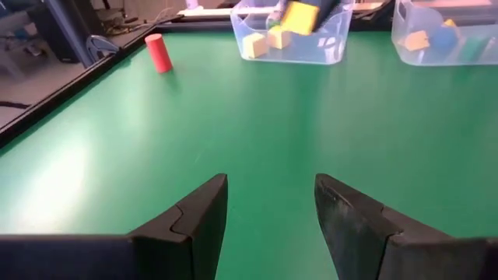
**Question:** Would the gripper need to travel left to come in line with the yellow cube @ column 278, row 36, which stays still? Answer yes or no.
**Answer:** No

**Question:** Which direction, right or left, takes the gripper closer to the smooth orange cylinder?
**Answer:** Left

